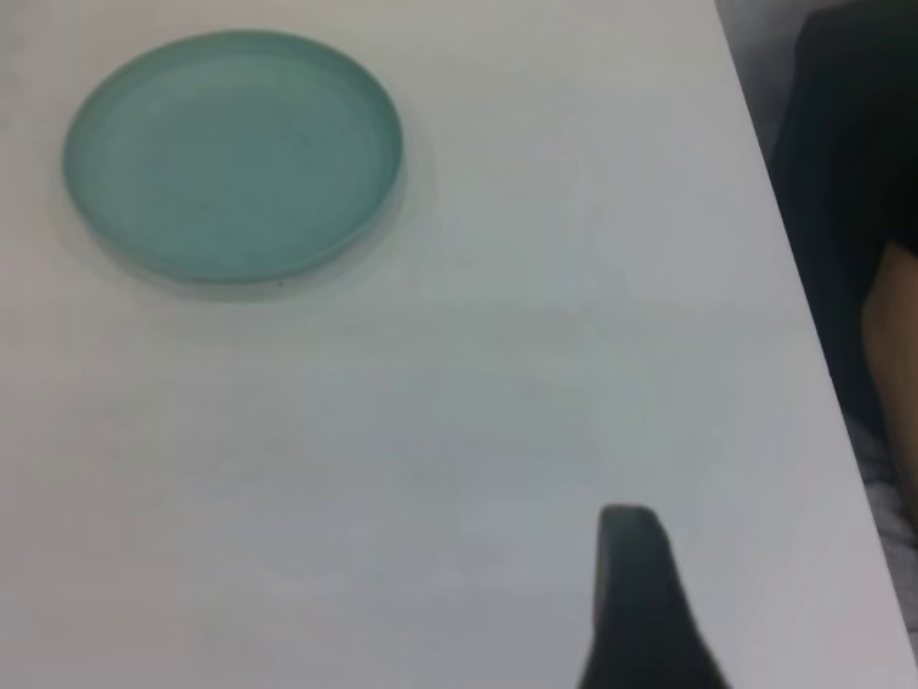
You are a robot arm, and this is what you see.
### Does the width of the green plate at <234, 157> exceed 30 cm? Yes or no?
No.

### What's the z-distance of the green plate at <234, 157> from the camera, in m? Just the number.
0.554

